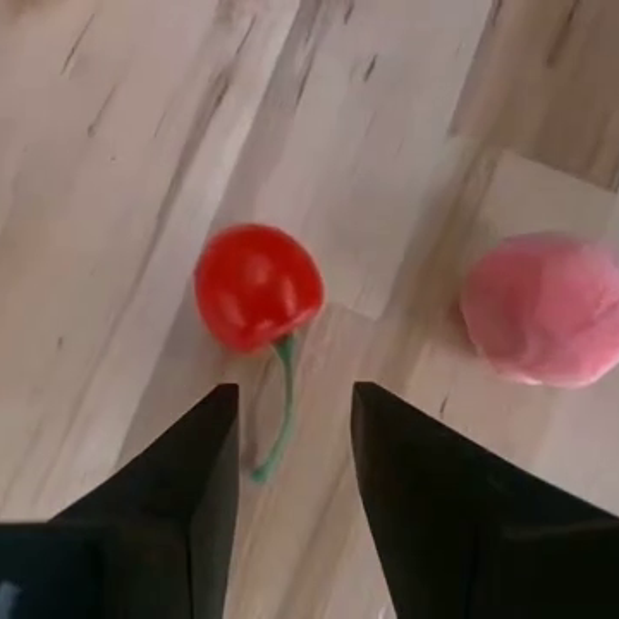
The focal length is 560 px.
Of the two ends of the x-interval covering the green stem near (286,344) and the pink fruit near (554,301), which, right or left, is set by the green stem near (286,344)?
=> Left
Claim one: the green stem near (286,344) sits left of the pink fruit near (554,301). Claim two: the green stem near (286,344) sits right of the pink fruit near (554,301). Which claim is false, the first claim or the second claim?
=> The second claim
